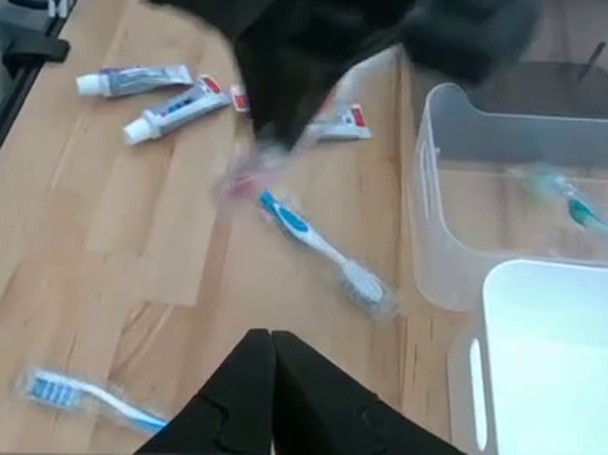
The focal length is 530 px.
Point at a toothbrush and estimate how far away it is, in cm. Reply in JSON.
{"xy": [364, 286], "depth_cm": 33.9}
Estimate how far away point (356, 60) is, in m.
0.21
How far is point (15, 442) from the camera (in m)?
0.31
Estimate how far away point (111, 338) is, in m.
0.34
